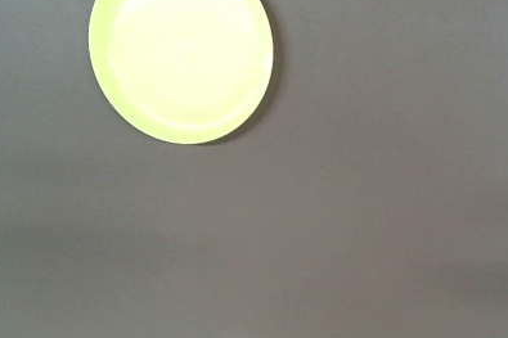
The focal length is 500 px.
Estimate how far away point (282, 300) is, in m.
0.57
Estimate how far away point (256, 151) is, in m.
0.52
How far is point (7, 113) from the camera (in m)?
0.54
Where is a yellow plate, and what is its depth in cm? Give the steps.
Pixel: (181, 44)
Edge pixels: (89, 45), (273, 45)
Span in pixels = 273 - 89 = 184 px
Real span ≈ 18.4 cm
Depth = focal length * real span / span in pixels = 500 * 18.4 / 184 = 50.0 cm
